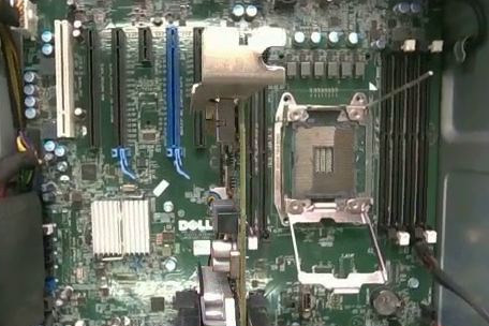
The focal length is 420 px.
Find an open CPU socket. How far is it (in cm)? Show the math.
Pixel: (324, 159)
Opposite edges: (273, 196), (371, 188)
Span in the image = √((371 − 273)² + (196 − 188)²) = 98 px
Actual span ≈ 7.7 cm
Depth = focal length × actual span ÷ span in the image = 420 × 7.7 ÷ 98 = 33.0 cm
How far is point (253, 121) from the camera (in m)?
0.322
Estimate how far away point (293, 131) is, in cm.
32.4
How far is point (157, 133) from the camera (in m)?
0.325
